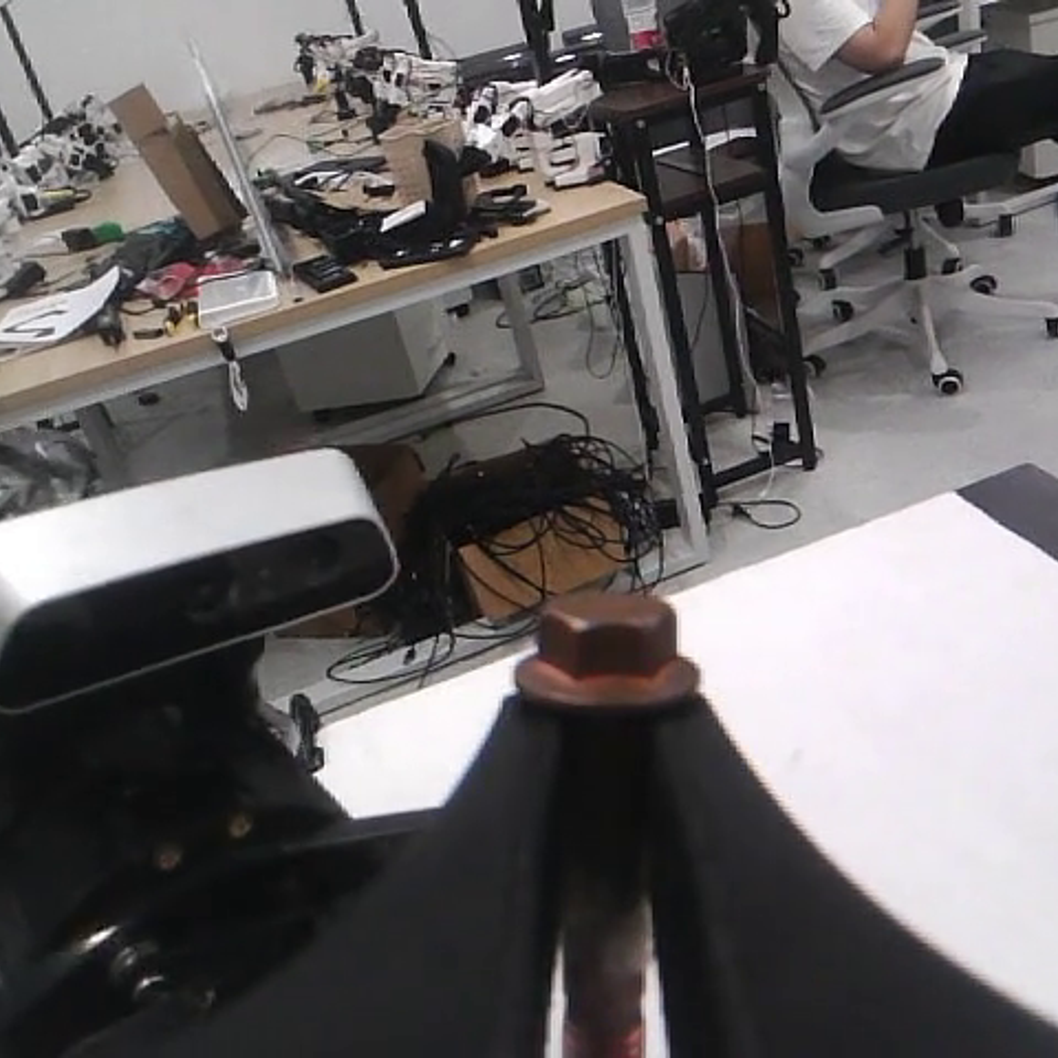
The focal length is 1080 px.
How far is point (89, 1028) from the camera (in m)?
0.18
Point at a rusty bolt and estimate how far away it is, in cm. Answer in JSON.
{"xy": [607, 651], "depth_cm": 10.9}
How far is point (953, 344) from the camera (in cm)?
276.1
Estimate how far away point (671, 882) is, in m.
0.10
